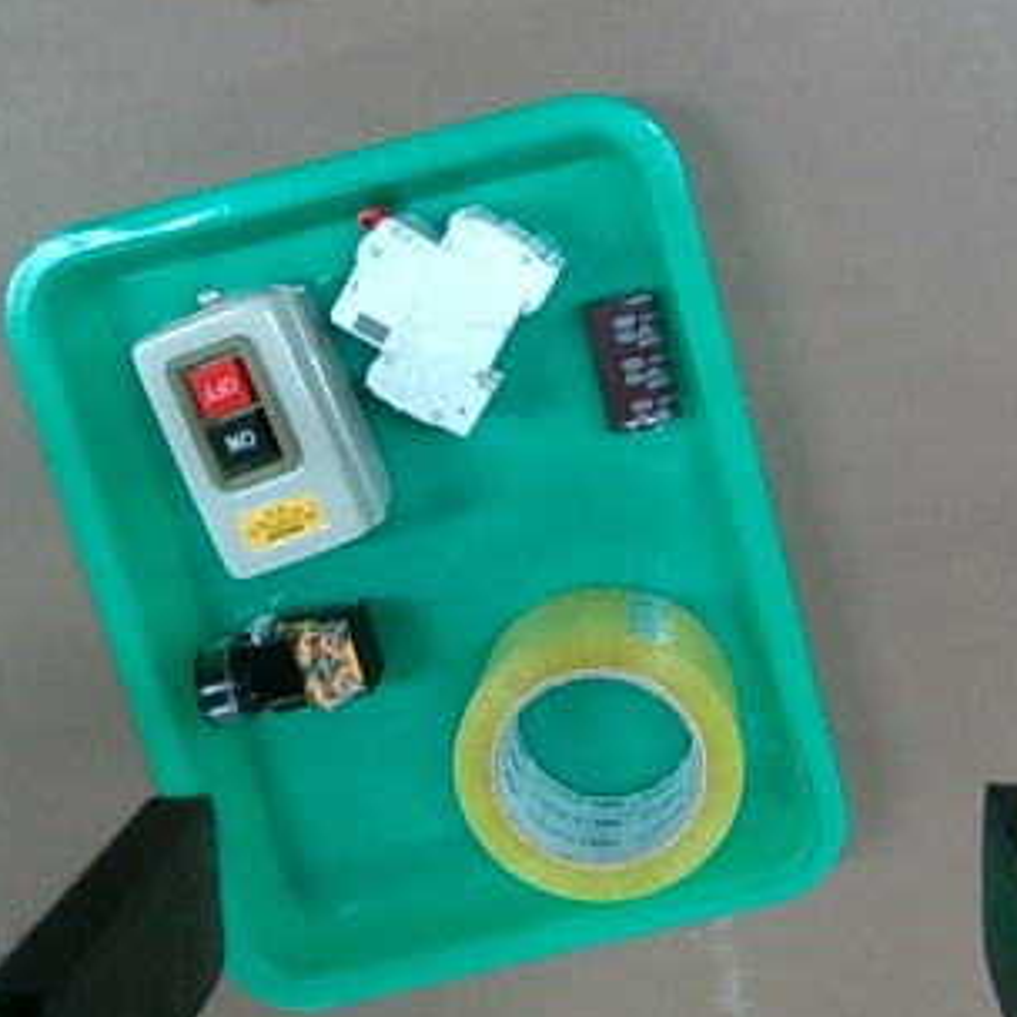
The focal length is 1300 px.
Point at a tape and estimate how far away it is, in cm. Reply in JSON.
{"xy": [570, 844], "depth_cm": 51.0}
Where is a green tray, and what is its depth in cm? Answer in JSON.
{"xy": [362, 894], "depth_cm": 55.4}
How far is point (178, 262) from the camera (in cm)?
50.6
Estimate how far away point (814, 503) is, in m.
0.526
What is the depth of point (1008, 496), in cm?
52.6
